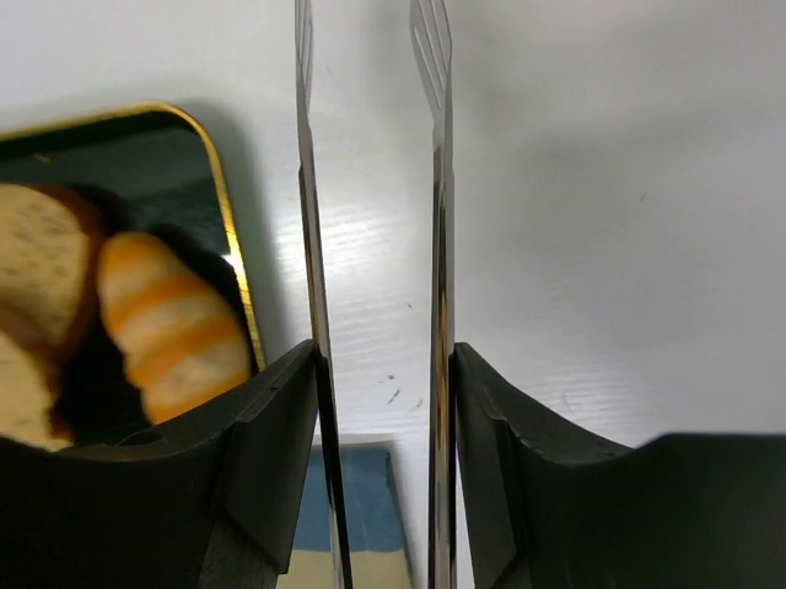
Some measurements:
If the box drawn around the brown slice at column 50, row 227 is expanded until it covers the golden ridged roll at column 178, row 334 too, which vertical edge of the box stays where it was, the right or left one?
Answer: left
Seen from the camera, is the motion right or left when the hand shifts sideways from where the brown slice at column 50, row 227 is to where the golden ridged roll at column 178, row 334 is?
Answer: right
